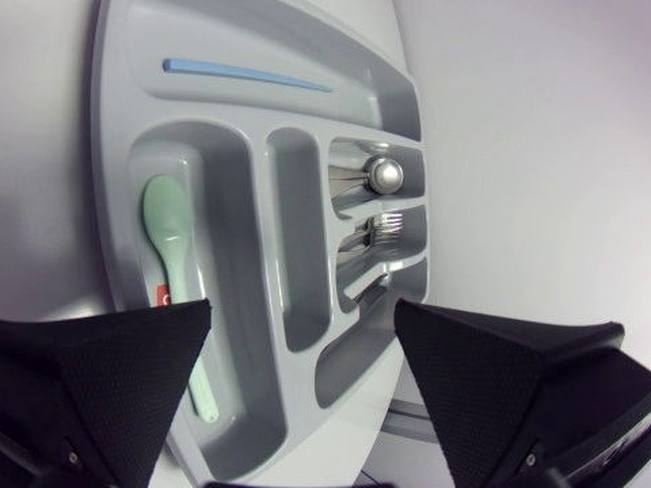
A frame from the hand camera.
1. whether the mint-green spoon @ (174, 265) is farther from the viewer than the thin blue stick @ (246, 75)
nope
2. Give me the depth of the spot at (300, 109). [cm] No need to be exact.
That's 23 centimeters.
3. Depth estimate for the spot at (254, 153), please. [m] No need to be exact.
It's 0.13 meters away.
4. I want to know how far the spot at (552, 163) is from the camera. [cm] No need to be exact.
The camera is 46 centimeters from the spot at (552, 163).
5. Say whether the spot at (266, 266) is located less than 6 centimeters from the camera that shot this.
nope
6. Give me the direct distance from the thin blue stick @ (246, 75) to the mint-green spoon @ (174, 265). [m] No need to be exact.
Estimated: 0.12 meters.
